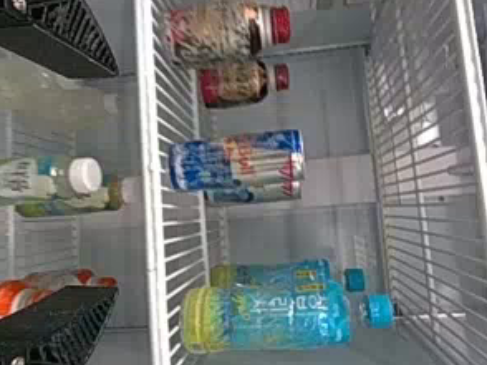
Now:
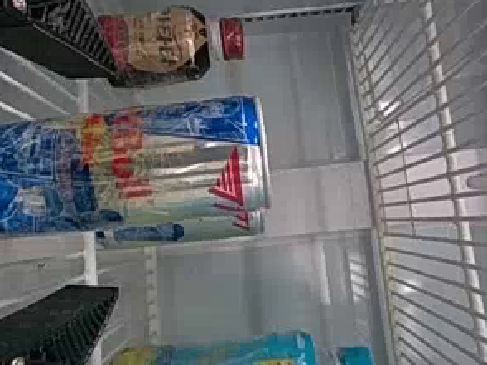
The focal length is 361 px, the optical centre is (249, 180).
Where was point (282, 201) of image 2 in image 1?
[314, 181]
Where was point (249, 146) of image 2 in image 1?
[296, 153]
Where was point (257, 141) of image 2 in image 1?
[299, 150]
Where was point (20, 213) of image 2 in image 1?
[200, 180]
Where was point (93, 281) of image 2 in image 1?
[203, 225]
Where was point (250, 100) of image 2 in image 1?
[296, 131]
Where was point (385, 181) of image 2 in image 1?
[385, 168]
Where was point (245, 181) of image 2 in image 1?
[294, 167]
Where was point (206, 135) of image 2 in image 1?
[277, 148]
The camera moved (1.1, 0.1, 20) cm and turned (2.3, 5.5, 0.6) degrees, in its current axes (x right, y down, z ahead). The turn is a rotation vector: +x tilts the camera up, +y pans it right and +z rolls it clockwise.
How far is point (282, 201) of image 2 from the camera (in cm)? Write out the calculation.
Same point in image 1: (314, 181)
Lens distortion: small
Corrected for the turn = (314, 181) rotated by (-2.3, -5.5, -0.6) degrees = (279, 195)
Shift in y = 195 - 201 = -6 px, too small to triangulate
Depth ≈ 44.2 cm
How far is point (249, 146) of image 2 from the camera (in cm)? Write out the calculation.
Same point in image 1: (296, 153)
Lens distortion: small
Corrected for the turn = (296, 153) rotated by (-2.3, -5.5, -0.6) degrees = (261, 167)
Shift in y = 167 - 146 = 21 px
Pixels from centre = 167 - 180 = -13 px
Depth = (focal length × move down - pixels from centre × move ahead) / shift = (361 × 0.1 - (-13) × 20) / 21 = (36.1 - (-260)) / 21 = 296.1 / 21 = 14.1 cm
